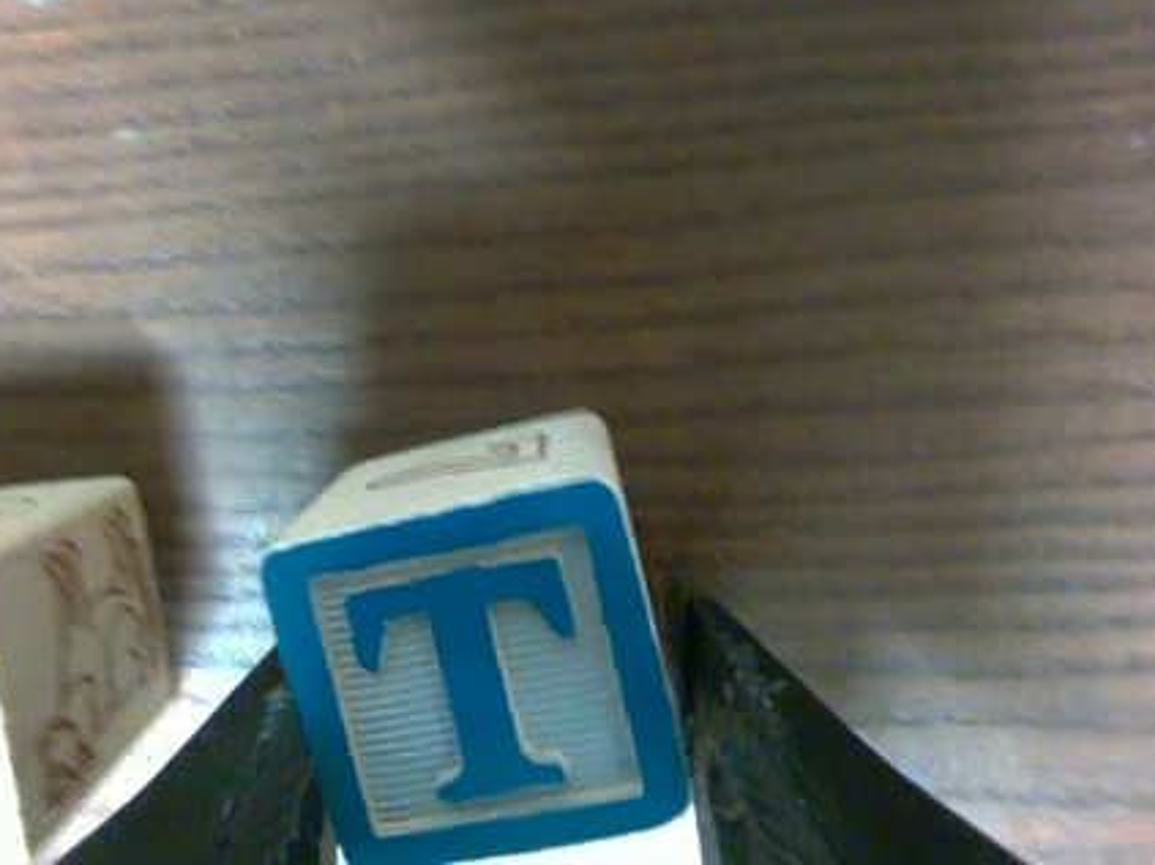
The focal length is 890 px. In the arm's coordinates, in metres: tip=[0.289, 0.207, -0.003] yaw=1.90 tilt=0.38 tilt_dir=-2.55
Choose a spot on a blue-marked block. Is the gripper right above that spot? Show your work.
Blue-marked block: at (457, 601)
Where the gripper would land: (486, 695)
Error right in the image ≈ -0.001 m
Error up in the image ≈ 0.017 m
Image right, in the arm's axes = (cos(yaw), sin(yaw)) = (cos(1.90), sin(1.90)) = (-0.323, 0.946)
Image up, in the arm's axes = (-sin(yaw), cos(yaw)) = (-0.946, -0.323)
Move = error right × image right + error up × image up = -0.001 × (-0.323, 0.946) + 0.017 × (-0.946, -0.323) = (-0.016, -0.006) m
Goal = tip + move = (0.289, 0.207) + (-0.016, -0.006) = (0.273, 0.201) m
Distance to move = √((-0.016)² + (-0.006)²) = 0.017 m
Lined up (within 0.02 m)? 0.017 < 0.02, so yes
